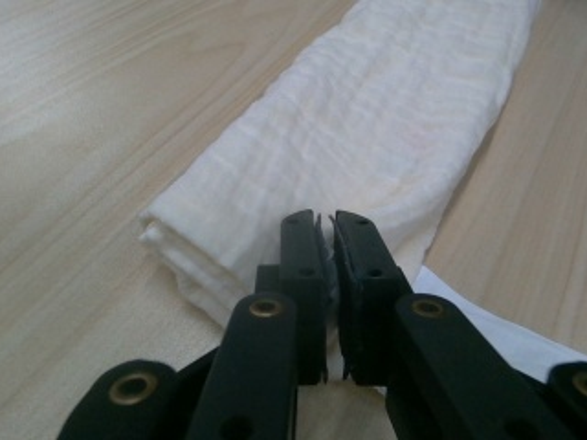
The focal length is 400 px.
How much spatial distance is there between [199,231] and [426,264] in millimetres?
63

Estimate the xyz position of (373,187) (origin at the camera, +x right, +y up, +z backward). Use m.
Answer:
(0.024, 0.010, -0.119)

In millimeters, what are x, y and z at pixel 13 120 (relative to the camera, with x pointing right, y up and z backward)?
(-99, 35, -138)

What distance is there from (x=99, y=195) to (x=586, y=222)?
0.556ft

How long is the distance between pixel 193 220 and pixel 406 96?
0.11 meters

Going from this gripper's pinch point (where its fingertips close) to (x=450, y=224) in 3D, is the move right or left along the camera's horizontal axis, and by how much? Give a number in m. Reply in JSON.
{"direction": "right", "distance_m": 0.045}

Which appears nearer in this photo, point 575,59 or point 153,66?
point 153,66

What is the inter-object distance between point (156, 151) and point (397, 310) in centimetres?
10.3

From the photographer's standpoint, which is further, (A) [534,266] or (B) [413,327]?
(A) [534,266]

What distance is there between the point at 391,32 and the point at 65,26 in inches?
5.68

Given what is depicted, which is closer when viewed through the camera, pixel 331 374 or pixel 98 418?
pixel 98 418

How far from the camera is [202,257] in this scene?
90mm

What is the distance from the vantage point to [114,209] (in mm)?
124

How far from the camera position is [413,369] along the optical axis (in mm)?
61

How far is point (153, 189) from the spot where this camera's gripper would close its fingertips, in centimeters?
5.8

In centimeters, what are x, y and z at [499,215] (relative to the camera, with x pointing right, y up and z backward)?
(7.3, 0.2, -14.2)

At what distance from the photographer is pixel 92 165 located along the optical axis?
0.13 m

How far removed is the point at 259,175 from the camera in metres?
0.11

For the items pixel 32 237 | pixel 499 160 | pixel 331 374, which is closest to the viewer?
pixel 331 374

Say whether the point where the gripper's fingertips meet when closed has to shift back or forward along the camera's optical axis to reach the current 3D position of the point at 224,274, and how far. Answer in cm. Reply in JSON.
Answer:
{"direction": "back", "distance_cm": 2.4}

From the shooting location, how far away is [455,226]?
136 mm

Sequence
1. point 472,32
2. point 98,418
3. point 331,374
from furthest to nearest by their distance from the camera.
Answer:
point 472,32
point 331,374
point 98,418

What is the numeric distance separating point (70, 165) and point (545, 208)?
16.8 centimetres

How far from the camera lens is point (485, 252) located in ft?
0.43

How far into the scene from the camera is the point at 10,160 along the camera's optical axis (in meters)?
0.13

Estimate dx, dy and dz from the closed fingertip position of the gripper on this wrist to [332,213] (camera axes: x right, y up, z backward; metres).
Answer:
(0.003, 0.009, 0.006)

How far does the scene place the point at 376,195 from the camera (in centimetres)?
11.6
